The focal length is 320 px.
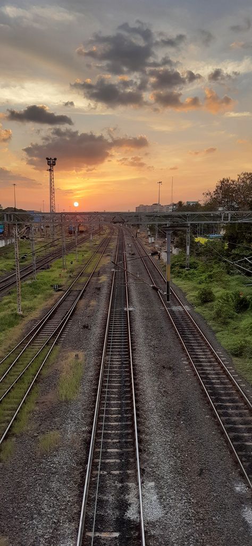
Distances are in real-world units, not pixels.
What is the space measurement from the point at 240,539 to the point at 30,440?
7.12m

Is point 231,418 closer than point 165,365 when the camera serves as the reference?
Yes

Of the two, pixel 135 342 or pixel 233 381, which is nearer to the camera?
pixel 233 381

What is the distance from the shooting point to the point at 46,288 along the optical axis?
35.1m

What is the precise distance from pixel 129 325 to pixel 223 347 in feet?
21.5

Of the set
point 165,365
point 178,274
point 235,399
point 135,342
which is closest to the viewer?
point 235,399

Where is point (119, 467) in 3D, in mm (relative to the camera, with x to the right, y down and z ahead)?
(-191, 6056, 9977)

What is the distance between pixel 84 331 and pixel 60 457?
11.8 meters

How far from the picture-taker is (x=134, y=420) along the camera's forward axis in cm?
1205

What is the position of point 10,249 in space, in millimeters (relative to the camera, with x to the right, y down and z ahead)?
(-26889, -5378, 74438)

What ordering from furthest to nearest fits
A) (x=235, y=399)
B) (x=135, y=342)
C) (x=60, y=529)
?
(x=135, y=342)
(x=235, y=399)
(x=60, y=529)

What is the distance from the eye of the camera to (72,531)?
7.92 metres

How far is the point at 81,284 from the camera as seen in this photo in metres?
37.3

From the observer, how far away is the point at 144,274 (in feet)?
138

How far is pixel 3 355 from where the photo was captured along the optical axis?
18.5 m

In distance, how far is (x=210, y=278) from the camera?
38344 millimetres

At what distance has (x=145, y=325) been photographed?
23.1 meters

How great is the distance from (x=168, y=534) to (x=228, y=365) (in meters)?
10.1

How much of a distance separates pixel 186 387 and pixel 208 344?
5131 millimetres

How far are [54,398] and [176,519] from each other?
731 cm

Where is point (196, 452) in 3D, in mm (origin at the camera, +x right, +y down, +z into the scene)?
(2347, 5960, 10664)

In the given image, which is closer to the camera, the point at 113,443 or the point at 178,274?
the point at 113,443

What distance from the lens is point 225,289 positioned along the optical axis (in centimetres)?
3391
